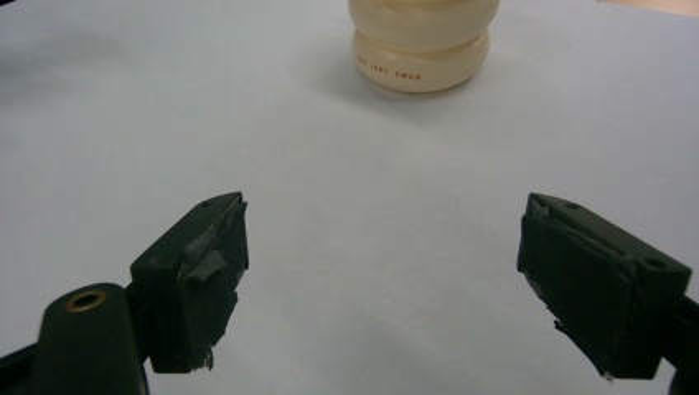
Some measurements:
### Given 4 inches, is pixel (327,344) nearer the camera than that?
no

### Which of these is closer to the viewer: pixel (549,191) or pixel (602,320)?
pixel (602,320)

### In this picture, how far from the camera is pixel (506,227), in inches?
7.4 inches

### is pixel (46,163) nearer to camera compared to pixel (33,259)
no

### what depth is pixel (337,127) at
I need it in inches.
9.8 inches

